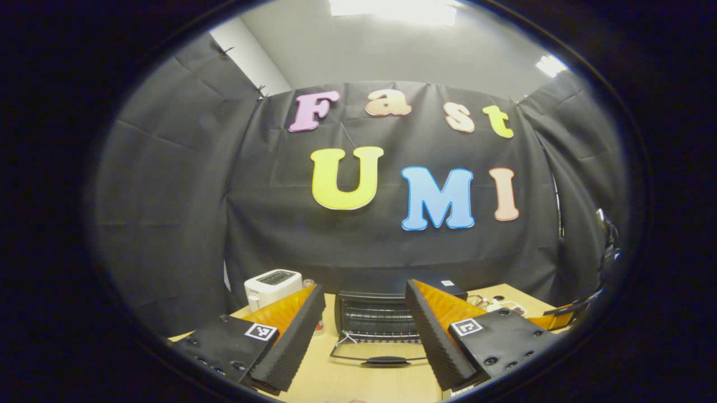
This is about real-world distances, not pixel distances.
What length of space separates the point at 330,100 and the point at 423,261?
45.94 inches

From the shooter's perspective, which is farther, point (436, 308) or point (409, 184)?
point (409, 184)

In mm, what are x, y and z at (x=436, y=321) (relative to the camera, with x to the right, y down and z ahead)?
(43, 74, 73)

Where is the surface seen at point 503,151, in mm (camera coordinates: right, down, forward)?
(854, -366, 755)

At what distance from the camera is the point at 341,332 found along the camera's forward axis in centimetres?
39.6

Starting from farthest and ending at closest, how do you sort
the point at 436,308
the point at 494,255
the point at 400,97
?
the point at 400,97 > the point at 494,255 > the point at 436,308

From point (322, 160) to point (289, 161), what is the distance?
0.187 metres

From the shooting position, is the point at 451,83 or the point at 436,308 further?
the point at 451,83

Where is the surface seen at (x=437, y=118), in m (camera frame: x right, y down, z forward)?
(0.441, -0.556, 0.830)

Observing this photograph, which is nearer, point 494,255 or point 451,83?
point 494,255

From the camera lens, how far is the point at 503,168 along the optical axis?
0.737 metres

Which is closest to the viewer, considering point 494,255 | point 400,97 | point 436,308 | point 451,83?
point 436,308

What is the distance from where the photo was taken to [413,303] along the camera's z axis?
0.112 m

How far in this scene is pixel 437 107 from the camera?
2.776 ft

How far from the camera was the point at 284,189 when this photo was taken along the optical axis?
32.17 inches

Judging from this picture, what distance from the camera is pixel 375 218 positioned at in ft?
2.515

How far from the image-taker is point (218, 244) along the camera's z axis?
0.690 m

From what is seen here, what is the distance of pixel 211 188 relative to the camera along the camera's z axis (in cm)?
67.3

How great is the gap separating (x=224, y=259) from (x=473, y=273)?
1.327 metres

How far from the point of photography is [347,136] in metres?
0.865

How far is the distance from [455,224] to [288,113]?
3.905 feet

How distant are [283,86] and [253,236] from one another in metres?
2.042

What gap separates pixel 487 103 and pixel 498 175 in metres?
0.677
